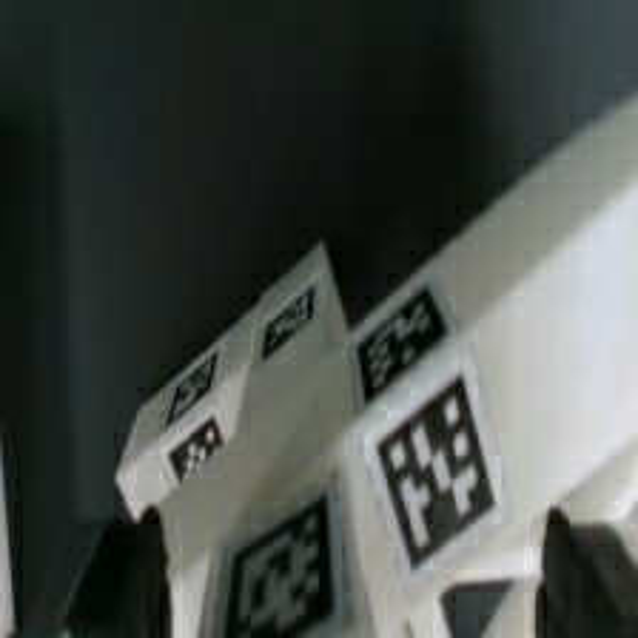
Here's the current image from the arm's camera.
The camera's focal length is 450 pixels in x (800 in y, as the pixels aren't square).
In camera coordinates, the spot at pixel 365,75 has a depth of 17.7 centimeters.
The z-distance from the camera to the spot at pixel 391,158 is 18.3 centimeters.
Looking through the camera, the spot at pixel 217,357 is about 18.5 centimeters away.
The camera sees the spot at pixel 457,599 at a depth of 21.7 centimeters.
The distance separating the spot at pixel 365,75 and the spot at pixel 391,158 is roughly 2.1 centimeters.
